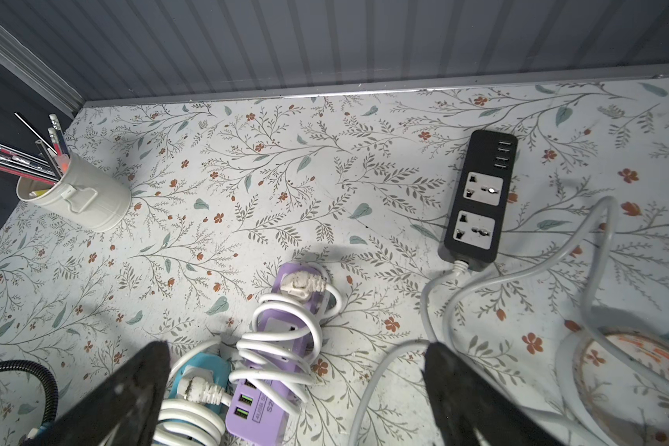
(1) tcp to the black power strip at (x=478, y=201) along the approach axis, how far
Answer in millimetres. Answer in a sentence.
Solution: The along-axis distance from the fingertips to the black power strip at (x=478, y=201) works out to 205mm.
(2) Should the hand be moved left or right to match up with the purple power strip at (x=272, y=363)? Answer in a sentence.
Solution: To grasp the purple power strip at (x=272, y=363), the jaws have to slide left.
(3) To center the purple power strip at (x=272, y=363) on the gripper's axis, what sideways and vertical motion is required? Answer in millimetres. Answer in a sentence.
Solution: In the gripper frame, pointing the fingers straight at the purple power strip at (x=272, y=363) calls for a shift of 24mm left and 132mm down.
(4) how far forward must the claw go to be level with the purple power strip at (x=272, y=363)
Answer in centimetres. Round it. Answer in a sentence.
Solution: The remaining forward travel before the fingers are even with the purple power strip at (x=272, y=363) is 9cm.
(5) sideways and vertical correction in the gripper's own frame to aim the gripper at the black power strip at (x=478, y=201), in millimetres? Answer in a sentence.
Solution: In the end effector's frame, pointing the fingers straight at the black power strip at (x=478, y=201) calls for a shift of 200mm right and 37mm down.
